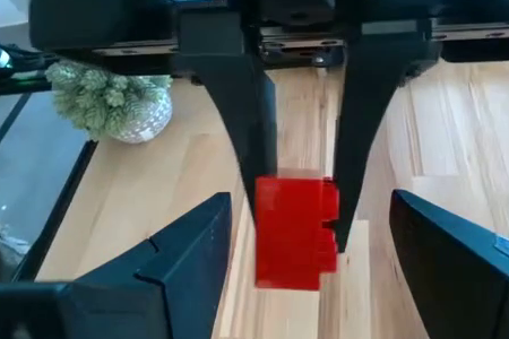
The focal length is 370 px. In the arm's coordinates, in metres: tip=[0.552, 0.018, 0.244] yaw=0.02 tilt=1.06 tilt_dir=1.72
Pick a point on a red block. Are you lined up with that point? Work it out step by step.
Red block: at (295, 226)
Where the gripper would land if it went straight down: (315, 209)
Gap right in the picture ≈ -0.007 m
Gap up in the picture ≈ -0.003 m
Picture right, in the arm's axes = (cos(yaw), sin(yaw)) = (cos(0.02), sin(0.02)) = (1.000, 0.020)
Picture up, in the arm's axes = (-sin(yaw), cos(yaw)) = (-0.020, 1.000)
Move = gap right × picture right + gap up × picture up = -0.007 × (1.000, 0.020) + (-0.003) × (-0.020, 1.000) = (-0.007, -0.003) m
Goal = tip + move = (0.552, 0.018) + (-0.007, -0.003) = (0.545, 0.015) m
Distance to move = √((-0.007)² + (-0.003)²) = 0.008 m
Lined up (within 0.02 m)? 0.008 < 0.02, so yes
